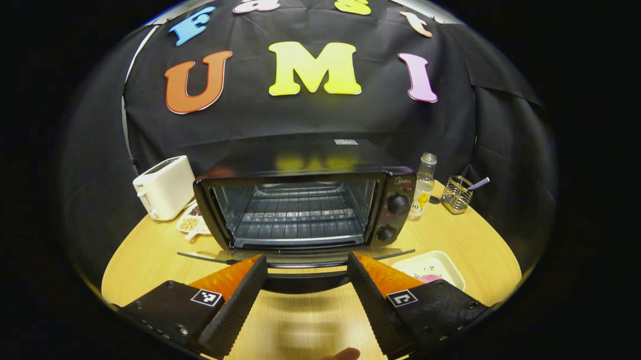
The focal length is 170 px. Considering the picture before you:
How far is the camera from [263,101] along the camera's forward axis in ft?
1.664

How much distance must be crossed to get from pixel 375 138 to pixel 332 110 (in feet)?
0.660

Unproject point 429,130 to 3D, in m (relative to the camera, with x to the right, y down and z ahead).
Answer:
(0.480, -0.250, 0.611)

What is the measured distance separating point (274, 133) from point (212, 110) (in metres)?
0.260

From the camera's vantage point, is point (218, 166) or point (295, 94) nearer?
point (218, 166)

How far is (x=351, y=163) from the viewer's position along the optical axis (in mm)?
229

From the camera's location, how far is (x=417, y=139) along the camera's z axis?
631 mm

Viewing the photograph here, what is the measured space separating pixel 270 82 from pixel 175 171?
456 mm

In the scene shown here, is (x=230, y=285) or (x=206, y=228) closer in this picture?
(x=230, y=285)

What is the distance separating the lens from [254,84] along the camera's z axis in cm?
47.6

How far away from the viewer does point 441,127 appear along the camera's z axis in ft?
1.995

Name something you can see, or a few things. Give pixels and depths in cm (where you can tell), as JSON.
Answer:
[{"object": "white tray", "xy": [433, 266], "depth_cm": 23.4}, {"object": "white toaster", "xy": [165, 186], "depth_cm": 32.1}, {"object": "round wooden table", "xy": [302, 326]}, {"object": "wire holder", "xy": [457, 193]}, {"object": "clear bottle", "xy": [424, 188]}, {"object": "black electric oven", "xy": [302, 204]}]

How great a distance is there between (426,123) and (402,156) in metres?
0.209

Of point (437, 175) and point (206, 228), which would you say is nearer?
point (206, 228)

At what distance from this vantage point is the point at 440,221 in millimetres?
355

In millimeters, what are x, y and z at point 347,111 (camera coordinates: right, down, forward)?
(99, -277, 562)

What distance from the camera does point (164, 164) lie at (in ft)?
1.295

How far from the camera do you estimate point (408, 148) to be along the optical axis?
0.647 m
